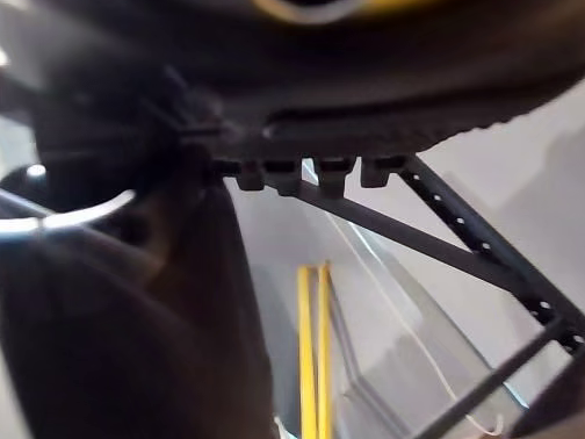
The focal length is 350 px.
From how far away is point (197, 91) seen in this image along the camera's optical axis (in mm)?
55

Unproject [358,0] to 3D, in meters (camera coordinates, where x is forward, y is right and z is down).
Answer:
(0.050, 0.009, -0.031)

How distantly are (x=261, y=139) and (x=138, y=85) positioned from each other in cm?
2.2

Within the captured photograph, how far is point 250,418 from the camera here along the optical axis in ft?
0.24

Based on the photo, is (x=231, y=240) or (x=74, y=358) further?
(x=231, y=240)

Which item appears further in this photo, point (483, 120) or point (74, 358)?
point (483, 120)

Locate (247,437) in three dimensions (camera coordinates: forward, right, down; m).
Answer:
(0.073, -0.009, 0.045)

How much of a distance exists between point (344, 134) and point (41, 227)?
0.169 ft

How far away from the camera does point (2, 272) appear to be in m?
0.04

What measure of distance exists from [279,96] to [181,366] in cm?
4.7

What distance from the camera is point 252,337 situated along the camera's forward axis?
0.08m

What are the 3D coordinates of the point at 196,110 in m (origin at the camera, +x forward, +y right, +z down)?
(0.057, -0.016, -0.018)

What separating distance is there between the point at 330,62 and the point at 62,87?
1.66 inches

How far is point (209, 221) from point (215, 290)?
0.01 meters

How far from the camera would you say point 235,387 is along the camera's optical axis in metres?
0.07

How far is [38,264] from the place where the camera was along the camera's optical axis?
45 mm

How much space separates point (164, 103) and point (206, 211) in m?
0.02

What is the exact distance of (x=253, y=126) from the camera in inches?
2.41

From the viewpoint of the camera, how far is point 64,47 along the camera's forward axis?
0.05m

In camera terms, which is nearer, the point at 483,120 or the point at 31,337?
the point at 31,337

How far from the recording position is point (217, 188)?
64 millimetres
